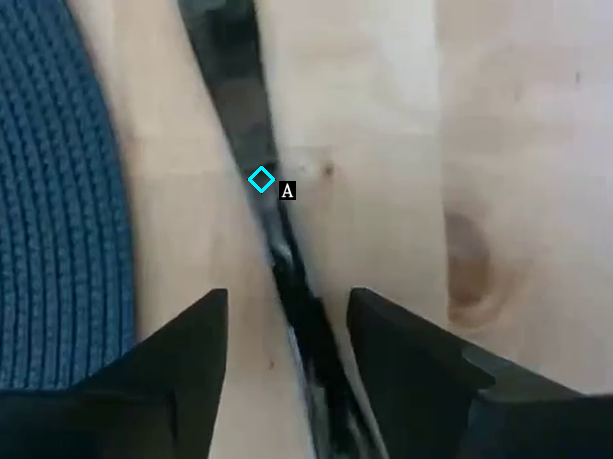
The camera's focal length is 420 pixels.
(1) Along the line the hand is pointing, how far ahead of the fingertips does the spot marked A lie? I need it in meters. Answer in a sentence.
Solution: The spot marked A lies ahead of the gripper tips, along the gripper axis, by 0.014 m.
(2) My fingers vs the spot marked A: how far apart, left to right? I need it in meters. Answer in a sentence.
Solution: To be in line with the spot marked A, the fingertips should slide 0.007 m left.
